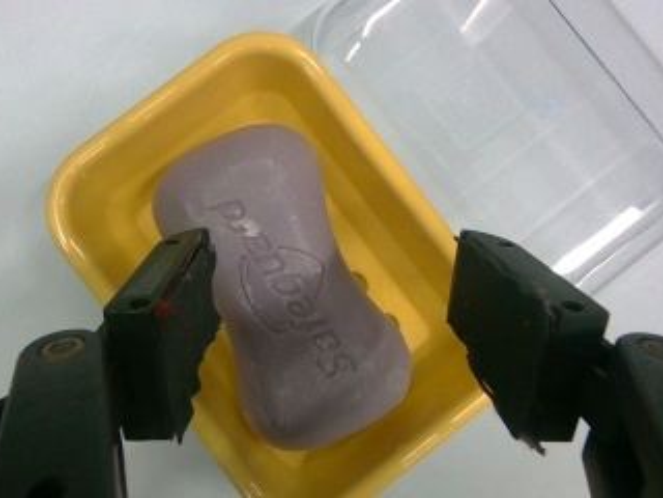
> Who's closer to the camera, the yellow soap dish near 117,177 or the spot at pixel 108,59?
the yellow soap dish near 117,177
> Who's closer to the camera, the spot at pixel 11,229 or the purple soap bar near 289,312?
the purple soap bar near 289,312
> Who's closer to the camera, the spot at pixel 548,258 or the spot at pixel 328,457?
the spot at pixel 328,457
